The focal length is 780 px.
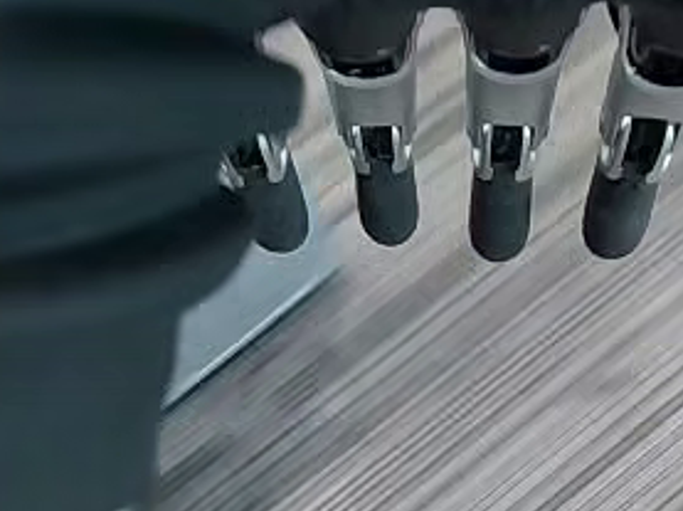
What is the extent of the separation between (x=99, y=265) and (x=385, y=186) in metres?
0.080

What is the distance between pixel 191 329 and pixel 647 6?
523 millimetres

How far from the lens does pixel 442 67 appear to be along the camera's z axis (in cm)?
78.6

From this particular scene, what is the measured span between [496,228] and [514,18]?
7.3cm

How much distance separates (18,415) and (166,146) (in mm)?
78

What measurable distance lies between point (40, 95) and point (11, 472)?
10.0 cm

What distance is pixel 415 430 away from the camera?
600mm

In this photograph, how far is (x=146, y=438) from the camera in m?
0.161

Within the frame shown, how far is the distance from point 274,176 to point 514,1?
5.2 cm

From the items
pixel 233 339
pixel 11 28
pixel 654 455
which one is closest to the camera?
pixel 11 28

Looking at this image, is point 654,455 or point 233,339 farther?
point 233,339

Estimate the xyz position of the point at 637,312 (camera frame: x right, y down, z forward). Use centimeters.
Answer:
(23.7, 4.3, 60.5)

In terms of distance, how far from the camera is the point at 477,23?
0.101 m

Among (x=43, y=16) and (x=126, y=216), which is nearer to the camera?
(x=43, y=16)

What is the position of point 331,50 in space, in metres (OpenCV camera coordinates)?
(-0.001, -0.029, 0.124)

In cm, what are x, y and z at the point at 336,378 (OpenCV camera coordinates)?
(-0.5, 10.2, 64.2)

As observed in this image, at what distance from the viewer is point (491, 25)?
10.1cm

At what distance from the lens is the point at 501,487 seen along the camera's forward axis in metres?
0.559

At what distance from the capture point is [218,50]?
0.075 m

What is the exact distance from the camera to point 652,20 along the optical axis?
0.100 m

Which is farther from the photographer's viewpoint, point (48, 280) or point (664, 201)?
point (664, 201)

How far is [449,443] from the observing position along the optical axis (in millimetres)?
588

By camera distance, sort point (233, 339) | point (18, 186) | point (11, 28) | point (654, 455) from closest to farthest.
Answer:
point (11, 28) < point (18, 186) < point (654, 455) < point (233, 339)
